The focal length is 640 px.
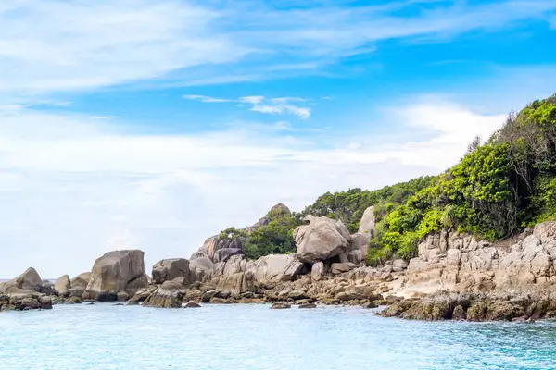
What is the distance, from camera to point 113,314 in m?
40.1

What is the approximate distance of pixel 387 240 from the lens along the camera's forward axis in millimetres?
49844

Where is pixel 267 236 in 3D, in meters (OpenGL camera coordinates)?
(-1.12, -5.39, -66.88)

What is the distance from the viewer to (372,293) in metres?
41.3

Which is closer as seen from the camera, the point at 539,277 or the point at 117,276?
the point at 539,277

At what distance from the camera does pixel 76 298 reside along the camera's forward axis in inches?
1988

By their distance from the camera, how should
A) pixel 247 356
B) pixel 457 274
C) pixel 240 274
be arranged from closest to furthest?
pixel 247 356
pixel 457 274
pixel 240 274

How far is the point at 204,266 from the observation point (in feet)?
190

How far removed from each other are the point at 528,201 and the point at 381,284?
1074 cm

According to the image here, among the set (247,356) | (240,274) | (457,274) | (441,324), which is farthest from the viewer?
(240,274)

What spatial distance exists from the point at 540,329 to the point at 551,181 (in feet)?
48.9

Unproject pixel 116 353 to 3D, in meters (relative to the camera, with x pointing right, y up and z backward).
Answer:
(-6.17, -6.46, -24.36)

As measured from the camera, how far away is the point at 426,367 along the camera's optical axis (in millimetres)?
19969

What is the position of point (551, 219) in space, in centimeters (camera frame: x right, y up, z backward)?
(1548, -196, -3606)

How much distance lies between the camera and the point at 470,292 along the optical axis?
31.3 meters

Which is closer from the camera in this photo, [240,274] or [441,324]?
[441,324]

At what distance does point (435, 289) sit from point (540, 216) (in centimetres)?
792

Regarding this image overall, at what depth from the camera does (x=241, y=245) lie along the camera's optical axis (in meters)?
66.2

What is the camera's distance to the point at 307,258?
165 ft

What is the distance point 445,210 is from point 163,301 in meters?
20.0

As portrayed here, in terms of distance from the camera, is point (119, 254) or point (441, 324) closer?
point (441, 324)

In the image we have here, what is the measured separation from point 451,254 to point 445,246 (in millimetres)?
4699

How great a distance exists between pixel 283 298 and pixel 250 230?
96.0 feet
